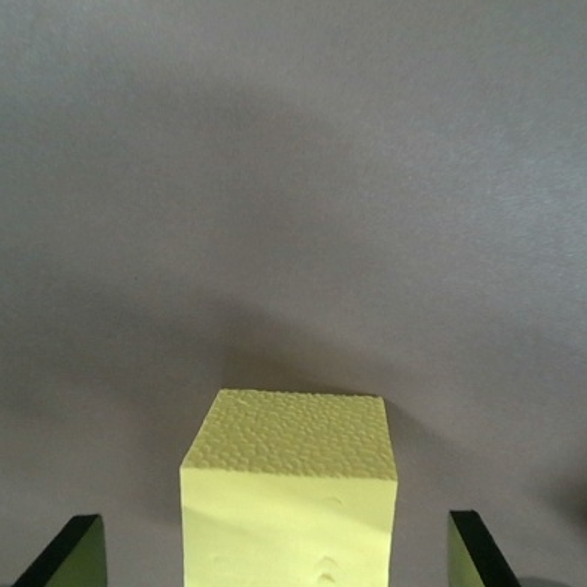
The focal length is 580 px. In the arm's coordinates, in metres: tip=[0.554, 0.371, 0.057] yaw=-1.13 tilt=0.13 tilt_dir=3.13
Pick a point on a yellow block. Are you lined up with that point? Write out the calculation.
Yellow block: pixel (289, 480)
Where the gripper would land: (277, 522)
Offset right in the picture: about 0.004 m
Offset up in the picture: about 0.013 m
Picture right, in the arm's axes = (cos(yaw), sin(yaw)) = (cos(-1.13), sin(-1.13)) = (0.427, -0.904)
Picture up, in the arm's axes = (-sin(yaw), cos(yaw)) = (0.904, 0.427)
Move = offset right * picture right + offset up * picture up = 0.004 * (0.427, -0.904) + 0.013 * (0.904, 0.427) = (0.013, 0.002) m
Goal = tip + move = (0.554, 0.371) + (0.013, 0.002) = (0.567, 0.373) m
Length of the move = sqrt(0.013^2 + 0.002^2) = 0.013 m
Lined up (within 0.02 m)? 0.013 < 0.02, so yes
